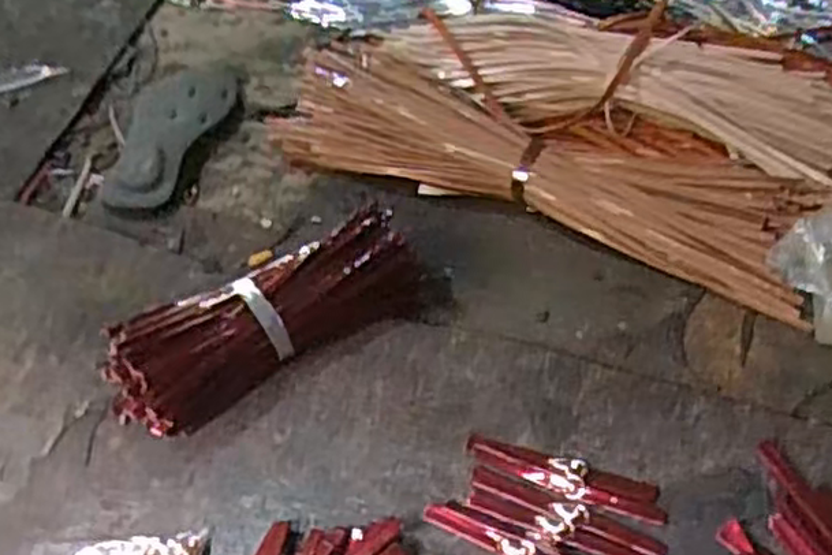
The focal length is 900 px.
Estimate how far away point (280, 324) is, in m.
0.68
